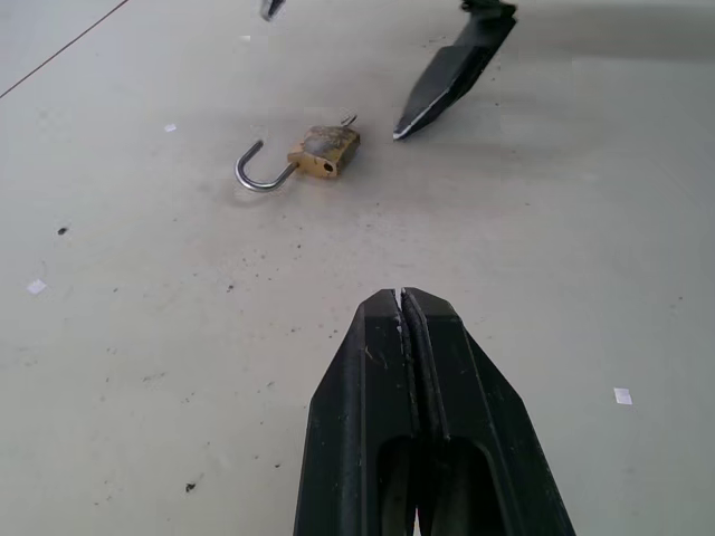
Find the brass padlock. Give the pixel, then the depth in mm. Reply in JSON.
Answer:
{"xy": [325, 151], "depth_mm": 183}

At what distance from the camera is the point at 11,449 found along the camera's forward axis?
0.120 m

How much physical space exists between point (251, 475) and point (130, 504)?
0.103 ft

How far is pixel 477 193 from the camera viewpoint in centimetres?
17.7

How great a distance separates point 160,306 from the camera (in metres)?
0.148

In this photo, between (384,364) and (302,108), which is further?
(302,108)

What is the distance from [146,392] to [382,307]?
8.7cm

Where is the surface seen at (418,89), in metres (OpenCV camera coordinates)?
(0.028, -0.083, 0.203)

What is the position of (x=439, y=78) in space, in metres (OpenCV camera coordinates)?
(0.037, -0.086, 0.197)

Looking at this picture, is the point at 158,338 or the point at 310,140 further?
the point at 310,140

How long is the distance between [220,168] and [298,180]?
0.036 m

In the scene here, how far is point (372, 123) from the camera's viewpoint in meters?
0.208

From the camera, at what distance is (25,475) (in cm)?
11.6

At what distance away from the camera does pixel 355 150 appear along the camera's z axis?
19.5cm

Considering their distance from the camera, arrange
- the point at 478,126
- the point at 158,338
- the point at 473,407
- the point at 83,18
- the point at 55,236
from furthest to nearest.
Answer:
the point at 83,18
the point at 478,126
the point at 55,236
the point at 158,338
the point at 473,407

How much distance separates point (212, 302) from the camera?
5.85 inches

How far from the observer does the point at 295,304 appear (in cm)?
14.8

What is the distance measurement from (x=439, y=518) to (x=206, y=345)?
0.317 feet
